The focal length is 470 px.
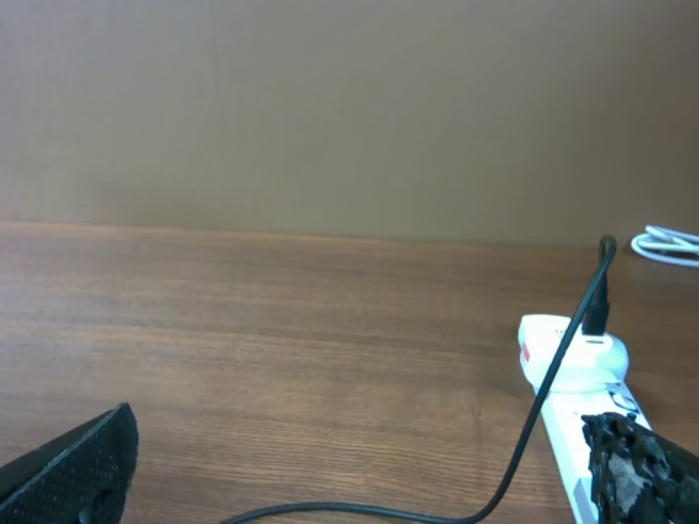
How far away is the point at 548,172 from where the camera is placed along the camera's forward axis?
57.6 centimetres

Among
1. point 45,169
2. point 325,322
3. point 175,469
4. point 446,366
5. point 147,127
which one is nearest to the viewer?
point 175,469

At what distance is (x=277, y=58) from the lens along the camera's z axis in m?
0.55

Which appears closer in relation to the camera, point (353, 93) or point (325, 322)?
point (325, 322)

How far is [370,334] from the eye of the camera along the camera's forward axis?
0.44 metres

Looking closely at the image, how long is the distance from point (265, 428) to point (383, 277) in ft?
0.81

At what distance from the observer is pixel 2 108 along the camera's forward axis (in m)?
0.61

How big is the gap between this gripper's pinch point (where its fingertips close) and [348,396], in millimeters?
277

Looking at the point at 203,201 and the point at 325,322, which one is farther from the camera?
the point at 203,201

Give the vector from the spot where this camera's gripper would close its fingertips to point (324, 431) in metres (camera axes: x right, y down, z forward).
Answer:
(-0.020, 0.084, 0.236)

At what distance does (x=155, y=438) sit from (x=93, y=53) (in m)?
0.48

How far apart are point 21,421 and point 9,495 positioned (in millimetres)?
344

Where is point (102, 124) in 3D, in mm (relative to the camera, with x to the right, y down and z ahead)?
(-314, -176, 610)

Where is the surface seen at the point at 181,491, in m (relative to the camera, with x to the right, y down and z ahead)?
(-0.102, 0.139, 0.289)

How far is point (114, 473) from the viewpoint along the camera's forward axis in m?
0.09

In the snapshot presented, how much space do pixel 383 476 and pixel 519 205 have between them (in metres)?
0.42

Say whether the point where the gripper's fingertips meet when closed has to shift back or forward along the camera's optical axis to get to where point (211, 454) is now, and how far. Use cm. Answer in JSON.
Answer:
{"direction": "forward", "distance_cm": 21.9}

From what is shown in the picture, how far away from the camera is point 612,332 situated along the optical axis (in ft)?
1.44

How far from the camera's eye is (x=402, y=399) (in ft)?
1.18

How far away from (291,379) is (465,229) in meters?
0.34

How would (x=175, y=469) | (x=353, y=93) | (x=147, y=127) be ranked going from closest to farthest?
(x=175, y=469) < (x=353, y=93) < (x=147, y=127)

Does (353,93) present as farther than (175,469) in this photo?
Yes

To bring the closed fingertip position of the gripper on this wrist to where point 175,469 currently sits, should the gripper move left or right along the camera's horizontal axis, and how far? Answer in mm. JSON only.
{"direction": "left", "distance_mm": 113}

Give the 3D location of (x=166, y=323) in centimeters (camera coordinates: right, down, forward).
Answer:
(-17.2, 5.9, 45.2)

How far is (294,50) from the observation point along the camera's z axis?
0.55 meters

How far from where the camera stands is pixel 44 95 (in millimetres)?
601

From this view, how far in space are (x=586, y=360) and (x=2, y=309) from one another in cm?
53.2
